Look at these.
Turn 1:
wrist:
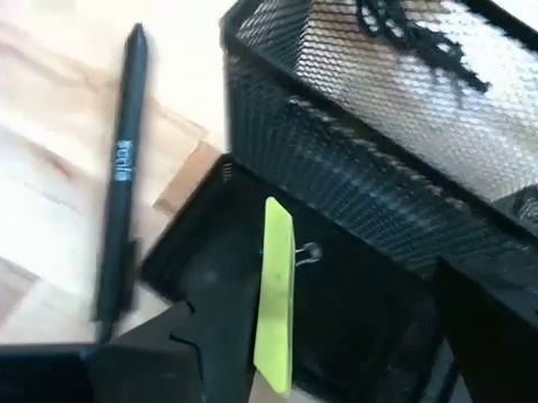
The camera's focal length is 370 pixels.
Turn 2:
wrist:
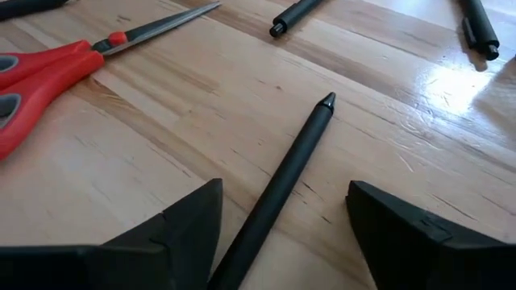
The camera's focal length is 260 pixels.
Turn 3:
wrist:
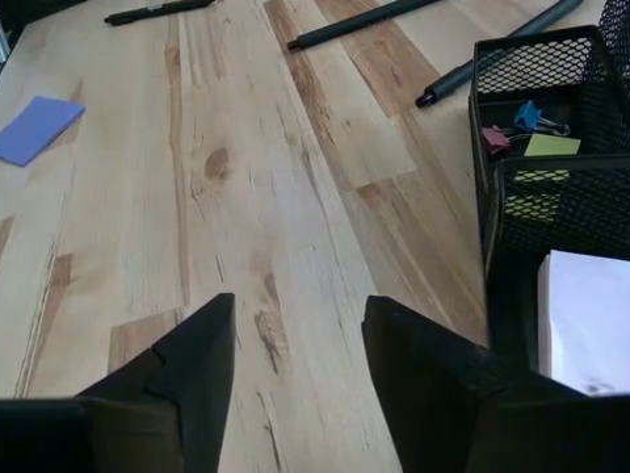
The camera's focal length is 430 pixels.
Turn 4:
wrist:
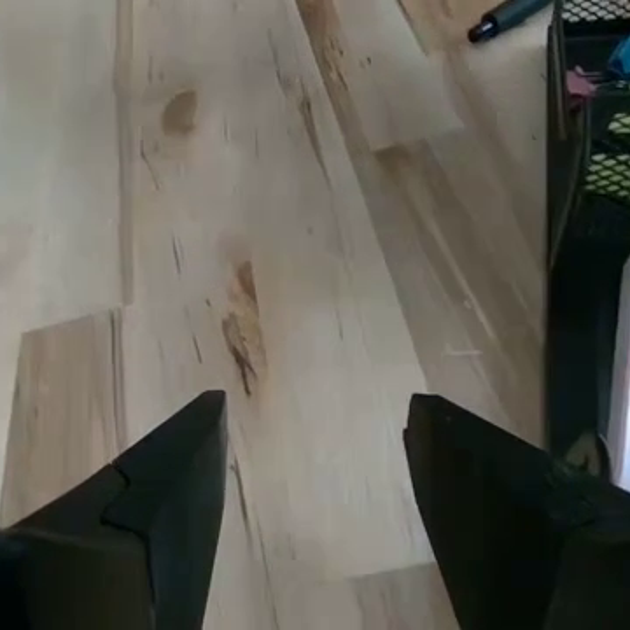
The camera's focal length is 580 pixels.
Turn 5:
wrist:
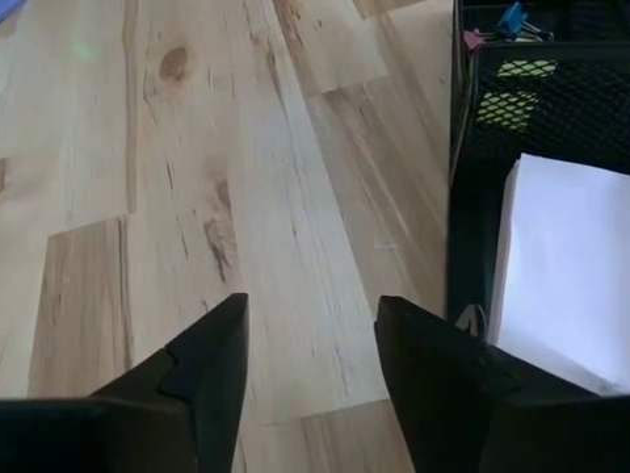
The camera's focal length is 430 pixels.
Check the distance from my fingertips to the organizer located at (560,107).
Around 10.3 cm, I'd say.
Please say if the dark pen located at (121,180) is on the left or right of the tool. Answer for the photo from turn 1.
From what I can see, left.
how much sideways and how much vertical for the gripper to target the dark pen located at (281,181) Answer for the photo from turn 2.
Move 0.3 cm to the left and 0.3 cm up to align with the dark pen located at (281,181).
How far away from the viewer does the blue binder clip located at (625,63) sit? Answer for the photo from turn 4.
Looks like 20.1 cm.
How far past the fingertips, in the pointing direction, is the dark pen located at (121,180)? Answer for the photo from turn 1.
About 5.2 cm, forward only.
